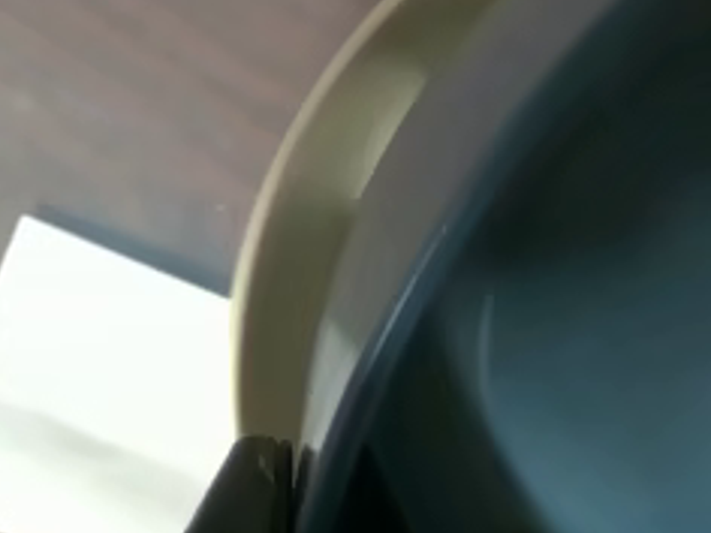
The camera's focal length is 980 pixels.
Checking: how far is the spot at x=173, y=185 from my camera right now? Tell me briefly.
The spot at x=173, y=185 is at a depth of 0.228 m.
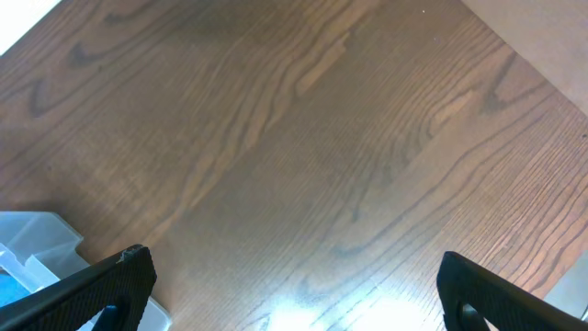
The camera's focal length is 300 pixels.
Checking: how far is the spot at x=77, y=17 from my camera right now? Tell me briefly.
The spot at x=77, y=17 is at a depth of 0.432 m.
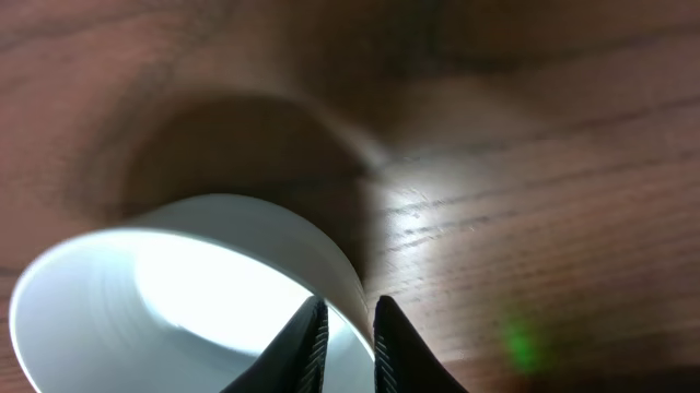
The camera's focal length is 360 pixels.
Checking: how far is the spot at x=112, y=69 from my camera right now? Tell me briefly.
The spot at x=112, y=69 is at a depth of 0.116 m.
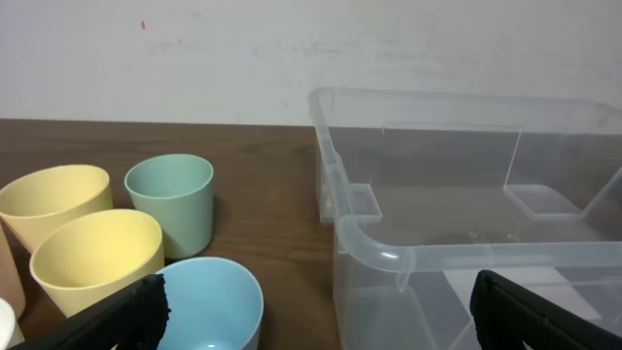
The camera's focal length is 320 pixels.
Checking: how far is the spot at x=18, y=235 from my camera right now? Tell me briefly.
The spot at x=18, y=235 is at a depth of 0.245 m.
